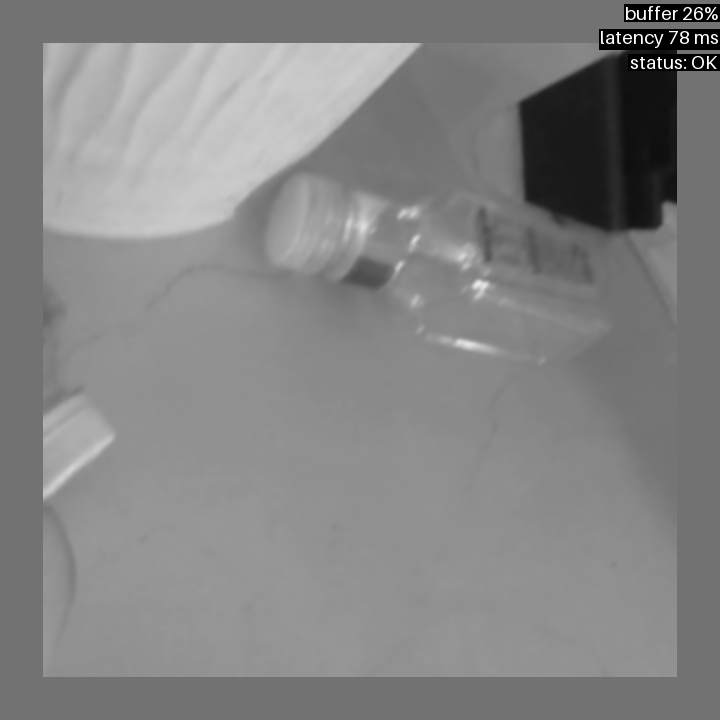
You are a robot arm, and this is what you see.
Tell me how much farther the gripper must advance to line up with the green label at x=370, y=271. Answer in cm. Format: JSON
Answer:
{"answer_cm": 21.4}
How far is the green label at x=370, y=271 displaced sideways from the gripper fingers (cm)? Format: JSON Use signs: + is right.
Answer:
{"right_cm": -3.1}
